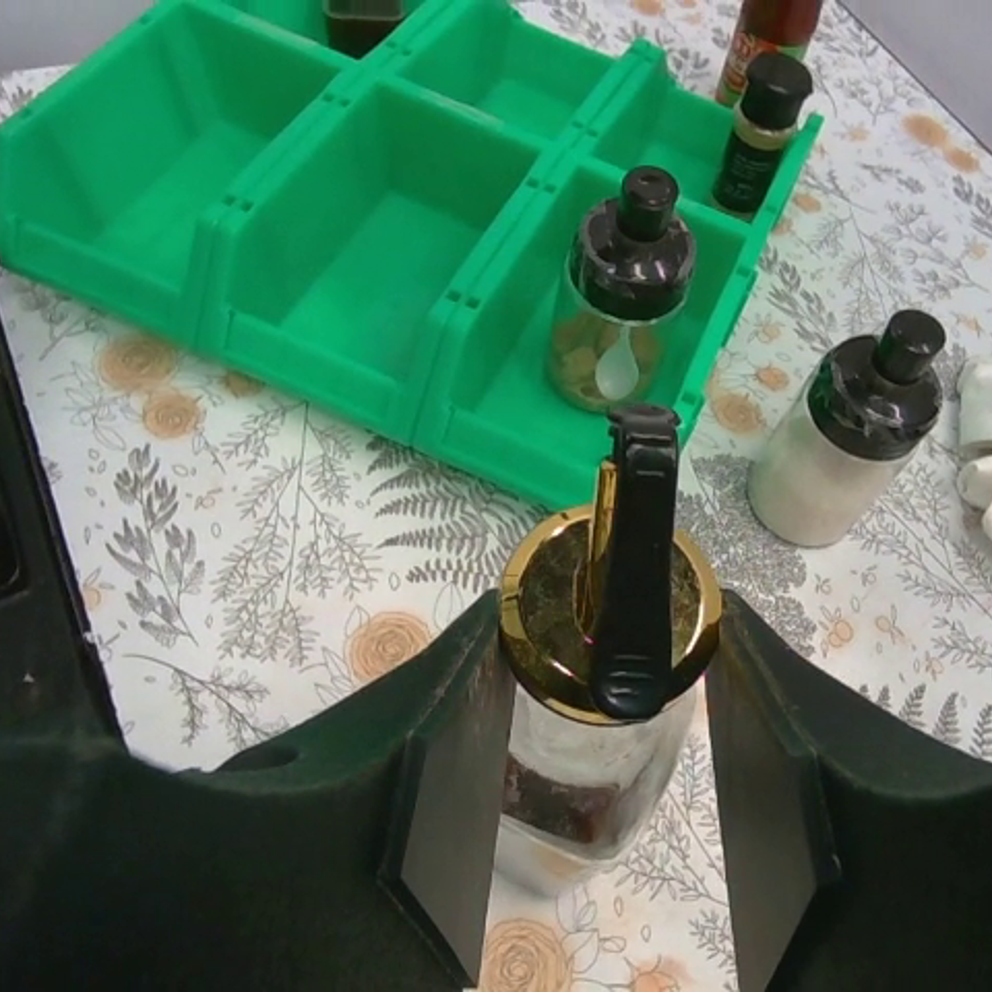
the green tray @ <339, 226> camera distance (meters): 0.47
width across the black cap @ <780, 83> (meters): 0.04
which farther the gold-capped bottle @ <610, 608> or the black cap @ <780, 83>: black cap
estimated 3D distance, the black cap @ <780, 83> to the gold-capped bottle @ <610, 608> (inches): 18
